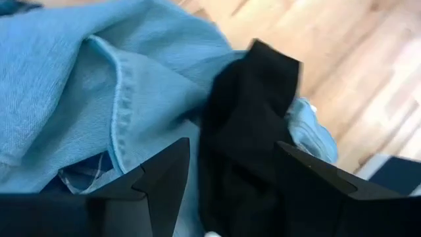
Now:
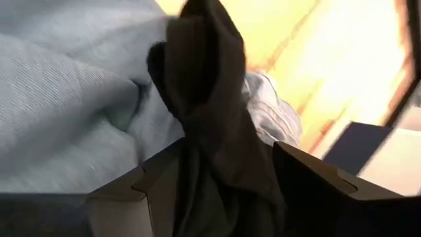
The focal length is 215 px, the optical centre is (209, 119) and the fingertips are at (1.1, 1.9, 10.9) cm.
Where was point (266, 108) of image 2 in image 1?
[306, 128]
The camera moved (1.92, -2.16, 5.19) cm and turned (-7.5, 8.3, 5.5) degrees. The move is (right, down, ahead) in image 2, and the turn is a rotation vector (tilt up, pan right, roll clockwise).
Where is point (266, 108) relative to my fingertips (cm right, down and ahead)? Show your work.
In image 1: (306, 128)
Lens distortion: small, but the shift is too small to rely on once the turn is undone
Depth by eye ≈ 20.2 cm
Right of the camera = (x - centre x) × depth / focal length = (266 - 209) × 20.2 / 215 = 5.4 cm
Down from the camera = (y - centre y) × depth / focal length = (108 - 119) × 20.2 / 215 = -1.0 cm
Offset = (right, down, depth) - fingertips = (5.4, -1.0, 20.2) - (1.1, 1.9, 10.9) = (4.3, -2.9, 9.3) cm
Is that point where the fingertips would close? no
